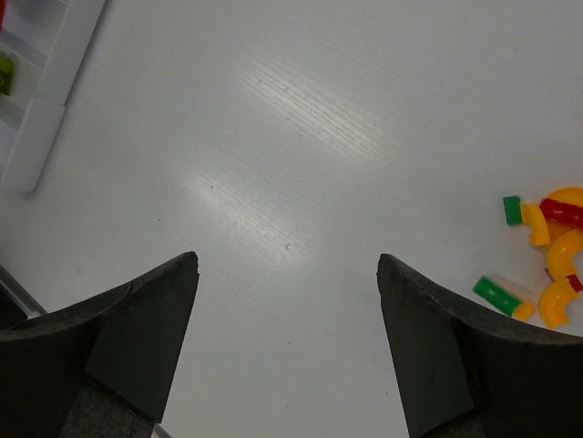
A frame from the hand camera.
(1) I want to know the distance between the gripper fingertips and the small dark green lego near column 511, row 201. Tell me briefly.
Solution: Estimated at 0.236 m.
